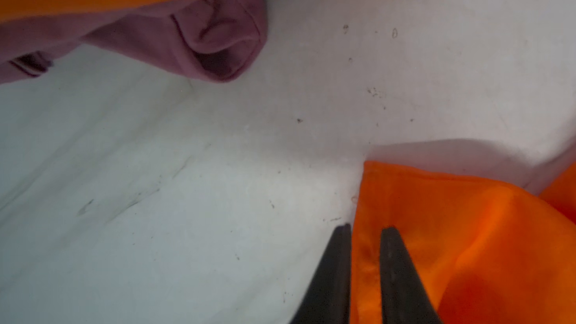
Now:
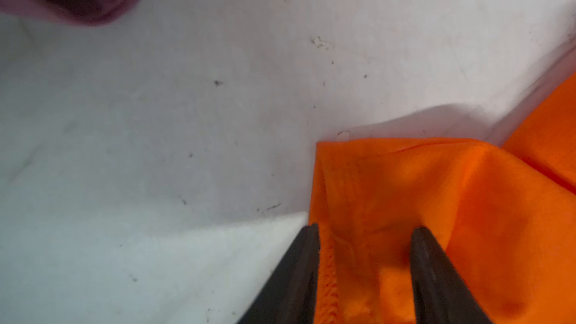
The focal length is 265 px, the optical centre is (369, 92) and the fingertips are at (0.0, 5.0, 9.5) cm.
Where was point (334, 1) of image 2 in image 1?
[387, 60]
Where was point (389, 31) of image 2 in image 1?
[433, 84]
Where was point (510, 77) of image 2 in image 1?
[552, 126]
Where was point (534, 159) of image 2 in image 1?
out of view
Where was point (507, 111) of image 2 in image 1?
[551, 157]
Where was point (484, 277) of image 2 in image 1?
[517, 318]
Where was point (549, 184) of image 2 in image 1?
out of view
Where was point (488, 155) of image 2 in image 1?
[517, 198]
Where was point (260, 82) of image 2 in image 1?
[328, 121]
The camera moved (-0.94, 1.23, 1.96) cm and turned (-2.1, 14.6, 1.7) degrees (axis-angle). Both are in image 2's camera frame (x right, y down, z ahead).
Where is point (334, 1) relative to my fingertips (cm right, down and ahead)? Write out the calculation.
In image 1: (387, 60)
Lens distortion: small
Corrected for the turn = (387, 60) rotated by (2.1, -14.6, -1.7) degrees = (318, 50)
Shift in y = 50 - 1 = 49 px
Pixels from centre = 50 - 92 = -42 px
Depth = (focal length * move down - pixels from centre * move ahead) / shift = (265 * 1.23 - (-42) * 1.96) / 49 = (325.95 - (-82.32)) / 49 = 408.27 / 49 = 8.3 cm
Right of the camera ≈ -1.1 cm
Down from the camera ≈ -2.7 cm
From the fingertips = (right, down, depth) - fingertips = (-1.1, -2.7, 8.3) - (0.0, 5.0, 9.5) = (-1.1, -7.7, -1.2) cm
If I closed now, would that point be between the fingertips? no
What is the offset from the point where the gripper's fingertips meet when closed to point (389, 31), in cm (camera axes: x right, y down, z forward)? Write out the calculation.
In image 1: (433, 84)
Lens distortion: small, but non-square pixels can throw off triangulation
Estimated depth ≈ 9.3 cm
Right of the camera = (x - centre x) * depth / focal length = (389 - 369) * 9.3 / 265 = 0.7 cm
Down from the camera = (y - centre y) * depth / focal length = (31 - 92) * 9.3 / 265 = -2.1 cm
From the fingertips = (right, down, depth) - fingertips = (0.7, -2.1, 9.3) - (0.0, 5.0, 9.5) = (0.7, -7.1, -0.2) cm
If I closed now, would that point be between the fingertips? no
